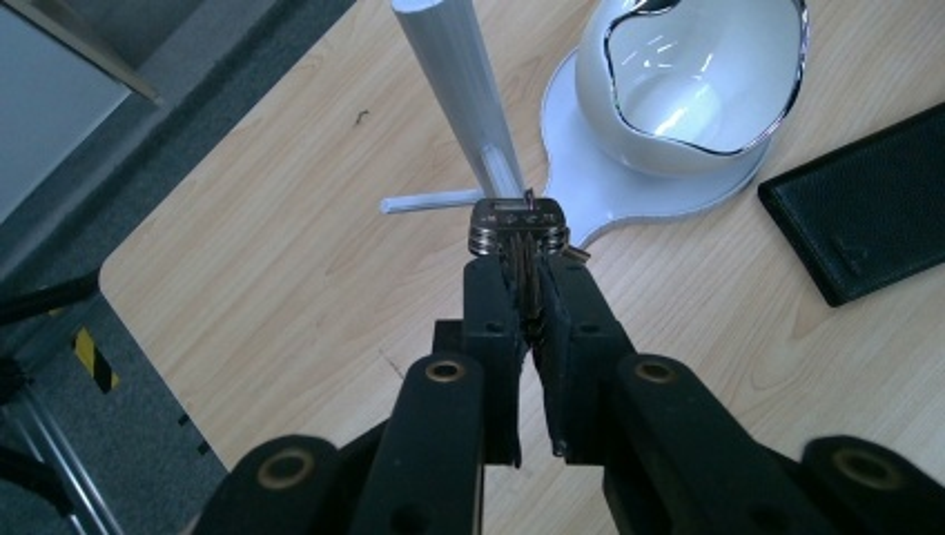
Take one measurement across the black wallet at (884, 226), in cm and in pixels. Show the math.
Real span: about 9.2 cm
Endpoints: (849, 146), (906, 276)
Apparent span = sqrt((906 - 849)^2 + (276 - 146)^2) = 142 px
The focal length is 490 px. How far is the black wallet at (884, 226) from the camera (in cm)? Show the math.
Distance from the camera = focal length * real span / apparent span = 490 * 9.2 / 142 = 31.7 cm
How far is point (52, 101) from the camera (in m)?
1.107
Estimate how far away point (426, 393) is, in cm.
7.0
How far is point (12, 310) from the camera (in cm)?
106.1
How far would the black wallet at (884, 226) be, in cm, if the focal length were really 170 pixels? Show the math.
Distance from the camera = focal length * real span / apparent span = 170 * 9.2 / 142 = 11.0 cm
